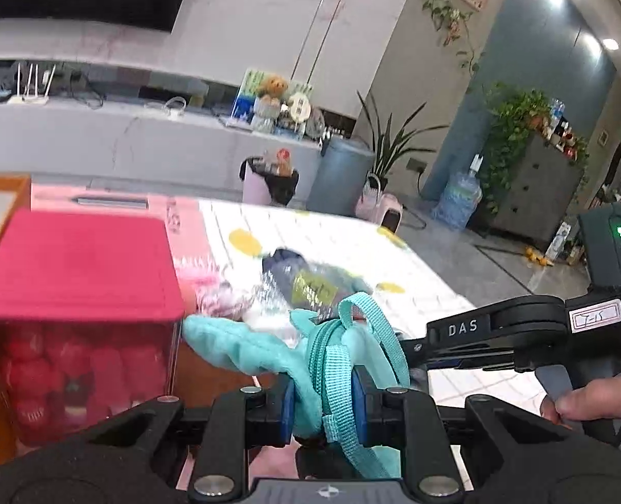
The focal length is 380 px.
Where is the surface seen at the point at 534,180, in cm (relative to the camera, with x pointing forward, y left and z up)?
(271.2, -182.0, 62.7)

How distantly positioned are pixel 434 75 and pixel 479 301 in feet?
4.93

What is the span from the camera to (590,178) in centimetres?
353.7

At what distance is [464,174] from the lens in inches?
100.98

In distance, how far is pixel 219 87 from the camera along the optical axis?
1756mm

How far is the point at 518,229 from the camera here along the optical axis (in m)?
2.98

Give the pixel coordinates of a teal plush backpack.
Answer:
[326,351]

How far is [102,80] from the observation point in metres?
1.47

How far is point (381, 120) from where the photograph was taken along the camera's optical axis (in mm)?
2223

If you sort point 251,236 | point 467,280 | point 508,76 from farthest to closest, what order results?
1. point 508,76
2. point 467,280
3. point 251,236

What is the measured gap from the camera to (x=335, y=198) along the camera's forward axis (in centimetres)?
183.1

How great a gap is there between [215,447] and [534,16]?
3.38 meters

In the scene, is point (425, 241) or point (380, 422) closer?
point (380, 422)

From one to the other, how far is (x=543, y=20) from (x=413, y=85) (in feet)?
4.91

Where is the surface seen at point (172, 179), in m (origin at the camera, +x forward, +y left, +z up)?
(1.633, 0.625, 0.335)

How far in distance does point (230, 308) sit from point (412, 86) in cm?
227.5

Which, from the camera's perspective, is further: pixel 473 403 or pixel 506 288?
pixel 506 288

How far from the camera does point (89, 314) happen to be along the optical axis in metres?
0.17
